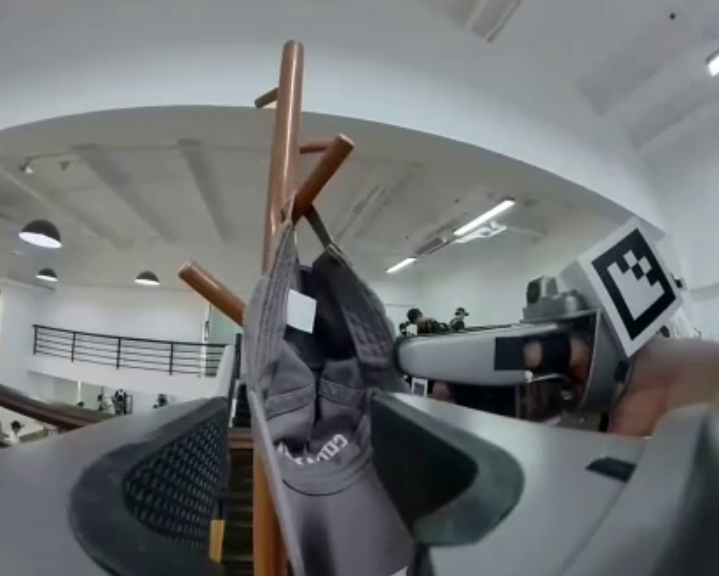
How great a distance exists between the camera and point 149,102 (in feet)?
2.263

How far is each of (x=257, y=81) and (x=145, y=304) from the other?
6099 mm

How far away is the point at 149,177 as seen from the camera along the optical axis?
2.758 metres

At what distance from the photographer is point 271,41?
36.43 inches

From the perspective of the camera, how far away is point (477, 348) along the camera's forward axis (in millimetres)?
149

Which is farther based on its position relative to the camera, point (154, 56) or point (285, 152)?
point (154, 56)

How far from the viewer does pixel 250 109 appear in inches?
32.92

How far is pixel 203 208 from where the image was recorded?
12.193 ft

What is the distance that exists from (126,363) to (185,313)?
78.09 inches

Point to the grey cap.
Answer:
(320, 416)

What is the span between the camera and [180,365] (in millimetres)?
5149

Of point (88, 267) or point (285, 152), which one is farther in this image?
point (88, 267)

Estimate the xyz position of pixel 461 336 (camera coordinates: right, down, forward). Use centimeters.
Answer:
(6.1, 2.8, 15.6)

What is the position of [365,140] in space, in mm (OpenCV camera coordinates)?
(45, -659, 1091)

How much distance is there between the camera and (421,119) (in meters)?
1.075

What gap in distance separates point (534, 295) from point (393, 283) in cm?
606.9

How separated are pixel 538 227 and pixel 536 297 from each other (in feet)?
16.054

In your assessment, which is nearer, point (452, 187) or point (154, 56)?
point (154, 56)

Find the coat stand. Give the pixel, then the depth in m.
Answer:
(287, 154), 0.242 m
